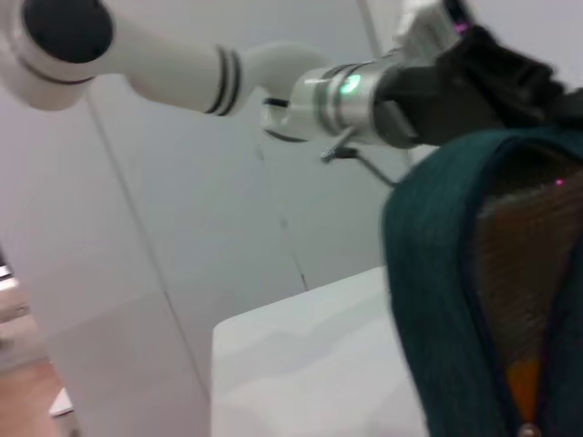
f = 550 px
[request] Please report the distance between the lens and the surface at (136, 365). (in m)
[reply] 1.45 m
[request] How far does the camera sit from the surface at (313, 254), in m?
[reply] 1.44 m
[request] I'd like the distance from the camera to the surface at (254, 355). (in m)
[reply] 0.60 m
[request] What is the distance between the surface at (274, 23) and the surface at (151, 213), measured point to point, in m?
[reply] 0.56 m
